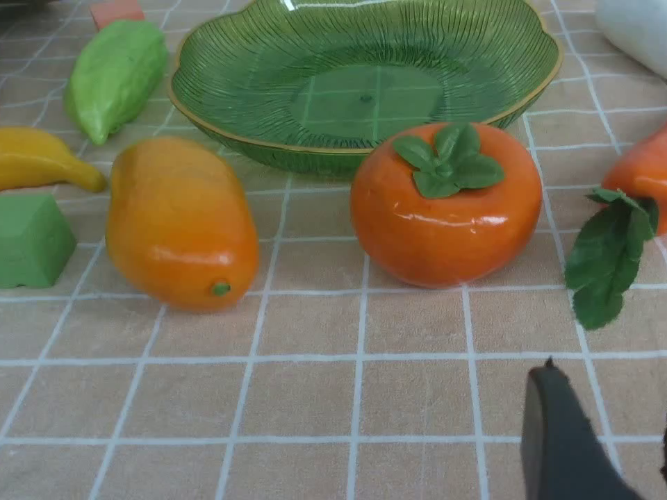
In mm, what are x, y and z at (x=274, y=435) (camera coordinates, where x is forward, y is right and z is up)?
(251, -23, -74)

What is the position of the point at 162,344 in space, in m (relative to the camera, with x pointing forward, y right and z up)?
(0.293, -0.078, -0.043)

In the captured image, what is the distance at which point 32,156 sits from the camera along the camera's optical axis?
38.3 cm

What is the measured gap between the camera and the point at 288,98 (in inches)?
17.74

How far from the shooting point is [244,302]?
0.307 meters

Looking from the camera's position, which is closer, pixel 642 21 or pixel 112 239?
pixel 112 239

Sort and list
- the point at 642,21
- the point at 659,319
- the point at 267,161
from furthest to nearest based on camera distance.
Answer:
the point at 642,21 → the point at 267,161 → the point at 659,319

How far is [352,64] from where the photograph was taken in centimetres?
48.0

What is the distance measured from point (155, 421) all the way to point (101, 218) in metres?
0.150

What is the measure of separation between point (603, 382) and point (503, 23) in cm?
29.0

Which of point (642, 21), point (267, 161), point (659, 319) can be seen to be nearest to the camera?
point (659, 319)

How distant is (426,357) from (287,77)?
278 mm

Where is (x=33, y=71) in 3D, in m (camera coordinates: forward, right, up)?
(0.529, -0.241, 0.144)

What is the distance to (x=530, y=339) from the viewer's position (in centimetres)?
26.9

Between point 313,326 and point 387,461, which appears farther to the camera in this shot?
point 313,326

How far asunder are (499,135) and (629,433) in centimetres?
14.1

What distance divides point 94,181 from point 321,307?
17.3 cm

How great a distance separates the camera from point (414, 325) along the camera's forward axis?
283 millimetres

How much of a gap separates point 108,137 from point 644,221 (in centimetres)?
34.0

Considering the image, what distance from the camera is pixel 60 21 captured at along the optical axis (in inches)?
23.92

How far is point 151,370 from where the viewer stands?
0.927ft

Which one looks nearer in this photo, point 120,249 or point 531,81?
point 120,249

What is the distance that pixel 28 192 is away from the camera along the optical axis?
39.8 centimetres
